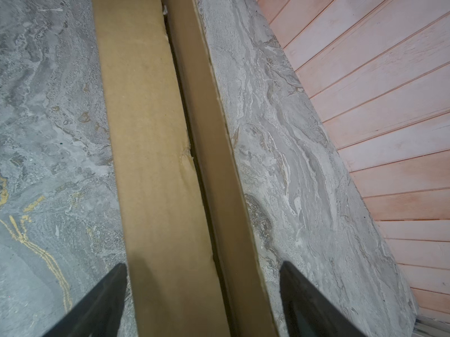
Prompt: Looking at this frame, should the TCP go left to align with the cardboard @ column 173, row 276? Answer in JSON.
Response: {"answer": true}

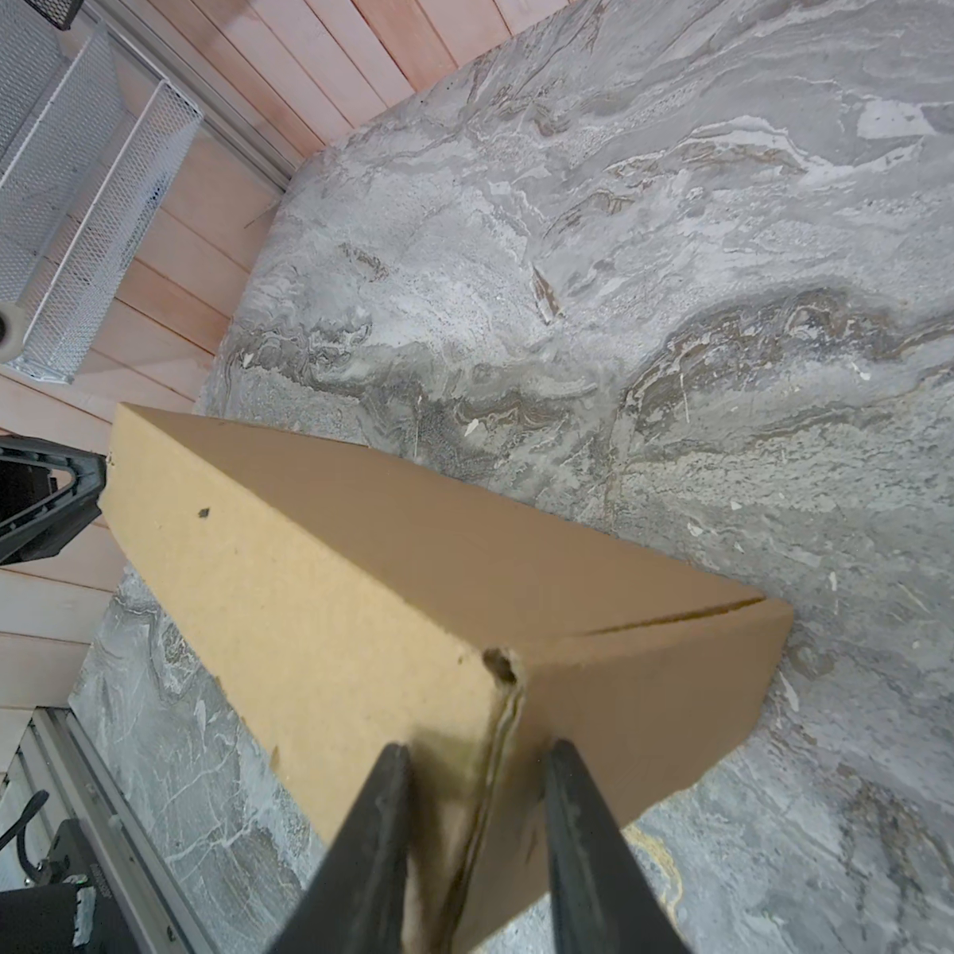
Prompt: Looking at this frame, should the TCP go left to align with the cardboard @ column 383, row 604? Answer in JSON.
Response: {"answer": true}

